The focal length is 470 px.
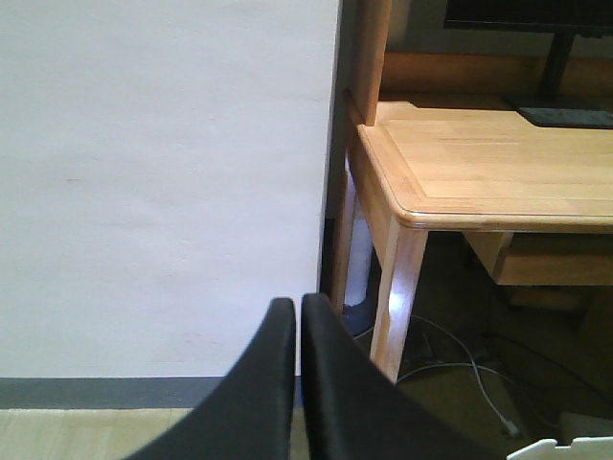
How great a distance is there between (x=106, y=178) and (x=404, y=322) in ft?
1.816

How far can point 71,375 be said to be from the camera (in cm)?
105.7

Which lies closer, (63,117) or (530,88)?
(63,117)

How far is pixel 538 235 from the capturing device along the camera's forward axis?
0.619 meters

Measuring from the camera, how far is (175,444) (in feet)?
0.201

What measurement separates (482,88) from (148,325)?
86.2cm

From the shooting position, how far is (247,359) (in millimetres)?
87

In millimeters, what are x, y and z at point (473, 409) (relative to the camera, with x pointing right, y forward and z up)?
(446, 1202, -499)

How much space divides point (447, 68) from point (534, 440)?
34.93 inches

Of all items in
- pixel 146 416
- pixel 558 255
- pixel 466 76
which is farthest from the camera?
pixel 146 416

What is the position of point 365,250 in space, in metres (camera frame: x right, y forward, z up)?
(0.185, 1.261, -0.106)

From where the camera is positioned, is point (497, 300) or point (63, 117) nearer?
point (63, 117)

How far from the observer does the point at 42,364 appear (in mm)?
1039

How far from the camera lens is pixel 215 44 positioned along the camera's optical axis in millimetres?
734

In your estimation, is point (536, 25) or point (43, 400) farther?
point (43, 400)

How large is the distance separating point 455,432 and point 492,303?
1.619m

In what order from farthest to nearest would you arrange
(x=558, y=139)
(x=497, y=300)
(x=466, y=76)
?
1. (x=497, y=300)
2. (x=466, y=76)
3. (x=558, y=139)

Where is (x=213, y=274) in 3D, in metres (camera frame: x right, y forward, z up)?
(-0.165, 0.950, -0.128)

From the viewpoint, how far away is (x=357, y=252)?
49.28 inches

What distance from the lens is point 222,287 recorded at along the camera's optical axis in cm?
96.8

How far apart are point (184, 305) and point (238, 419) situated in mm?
957

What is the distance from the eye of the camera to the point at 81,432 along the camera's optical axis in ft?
3.408

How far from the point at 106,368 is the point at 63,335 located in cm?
12.2
